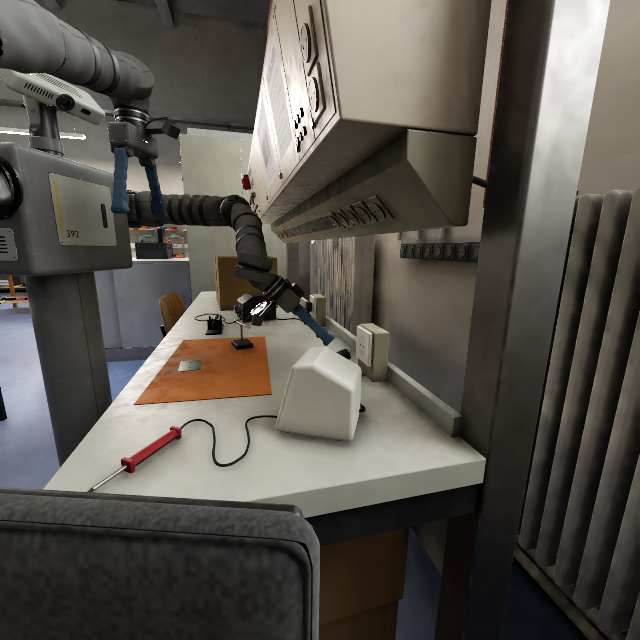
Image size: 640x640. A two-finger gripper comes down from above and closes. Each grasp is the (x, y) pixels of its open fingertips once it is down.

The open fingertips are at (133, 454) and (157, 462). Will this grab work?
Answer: Yes

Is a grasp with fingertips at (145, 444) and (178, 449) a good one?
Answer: Yes

